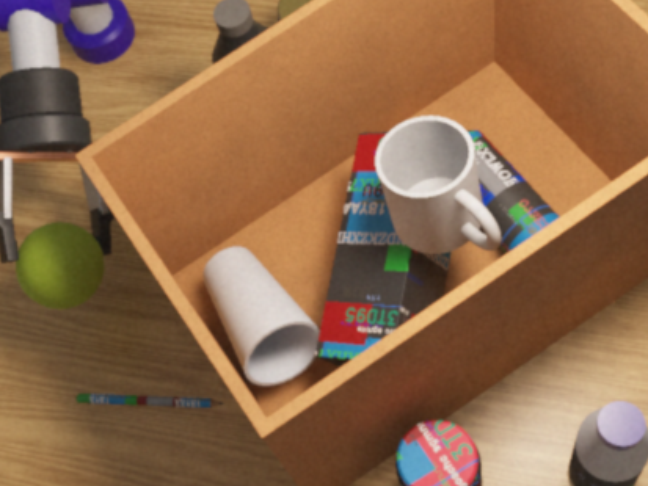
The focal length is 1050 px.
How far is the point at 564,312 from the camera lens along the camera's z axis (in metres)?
0.824

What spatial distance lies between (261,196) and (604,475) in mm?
383

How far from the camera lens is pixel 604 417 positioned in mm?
697

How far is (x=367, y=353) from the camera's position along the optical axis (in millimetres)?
663

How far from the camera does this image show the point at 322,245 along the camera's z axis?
943mm

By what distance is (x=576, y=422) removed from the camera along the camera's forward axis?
846 millimetres

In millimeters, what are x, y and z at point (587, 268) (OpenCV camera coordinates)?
(190, 19, 772)

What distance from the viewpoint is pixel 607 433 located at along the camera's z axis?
27.26 inches

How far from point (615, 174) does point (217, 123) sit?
347 millimetres

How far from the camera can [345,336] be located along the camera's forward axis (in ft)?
2.695

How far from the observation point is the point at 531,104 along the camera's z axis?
975 millimetres

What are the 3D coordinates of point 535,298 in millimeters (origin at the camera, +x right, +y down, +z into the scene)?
(150, 40, 754)
